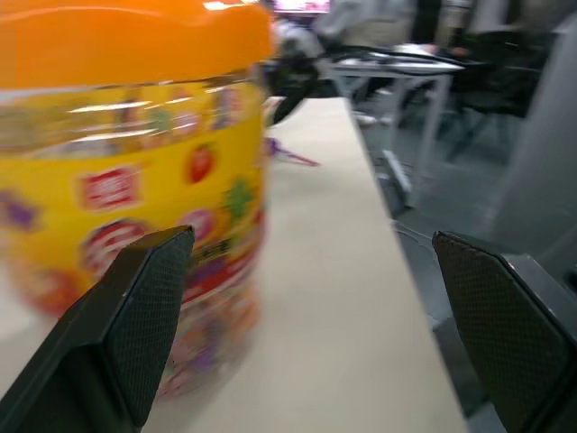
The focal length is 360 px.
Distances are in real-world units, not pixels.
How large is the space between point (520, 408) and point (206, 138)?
0.359ft

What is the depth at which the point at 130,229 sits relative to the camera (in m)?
0.118

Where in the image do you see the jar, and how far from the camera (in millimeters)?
(116, 181), 109 millimeters

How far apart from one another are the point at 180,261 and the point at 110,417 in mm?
38

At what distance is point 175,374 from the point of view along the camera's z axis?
0.644ft

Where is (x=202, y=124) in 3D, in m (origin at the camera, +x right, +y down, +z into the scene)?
(-0.028, -0.031, 0.118)

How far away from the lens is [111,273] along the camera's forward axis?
2.78 inches

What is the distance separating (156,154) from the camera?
4.39 inches

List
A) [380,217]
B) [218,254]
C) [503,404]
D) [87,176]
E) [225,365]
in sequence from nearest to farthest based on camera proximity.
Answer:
[503,404] → [87,176] → [218,254] → [225,365] → [380,217]

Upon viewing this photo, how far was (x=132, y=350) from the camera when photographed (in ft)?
0.209

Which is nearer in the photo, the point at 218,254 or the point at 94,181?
the point at 94,181

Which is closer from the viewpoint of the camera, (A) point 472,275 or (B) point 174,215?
(A) point 472,275

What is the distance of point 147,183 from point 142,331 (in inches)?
2.35

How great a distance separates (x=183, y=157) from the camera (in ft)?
0.386

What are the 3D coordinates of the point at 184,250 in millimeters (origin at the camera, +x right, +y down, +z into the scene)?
(-27, 8, 93)

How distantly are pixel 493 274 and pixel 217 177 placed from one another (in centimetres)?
9.4

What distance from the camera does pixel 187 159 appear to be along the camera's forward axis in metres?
0.119

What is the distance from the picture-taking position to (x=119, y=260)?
0.247ft
